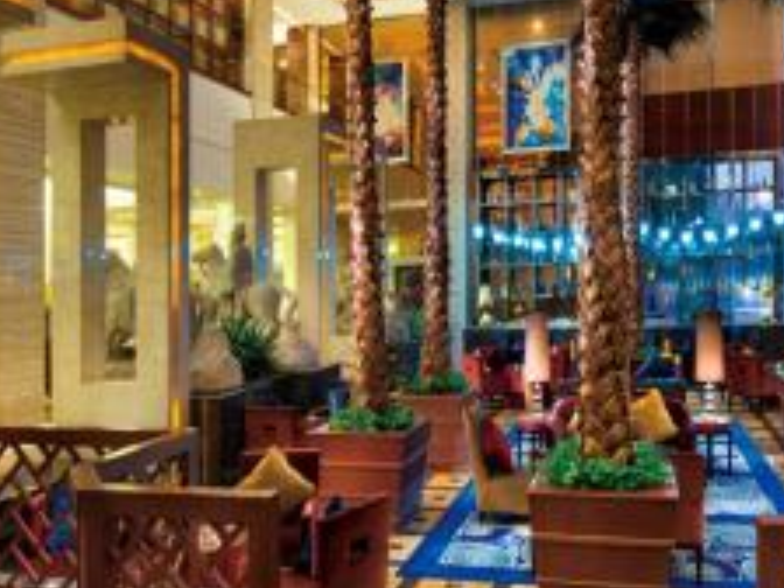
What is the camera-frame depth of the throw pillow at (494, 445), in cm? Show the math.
Opposite edges: (488, 415), (499, 476)
Actual size parallel to the image plane: about 41.7 cm
Apparent size = sqrt((499 - 488)^2 + (476 - 415)^2) = 62 px
Focal length: about 800 px
Distance = focal length * actual size / apparent size = 800 * 41.7 / 62 = 538.1 cm
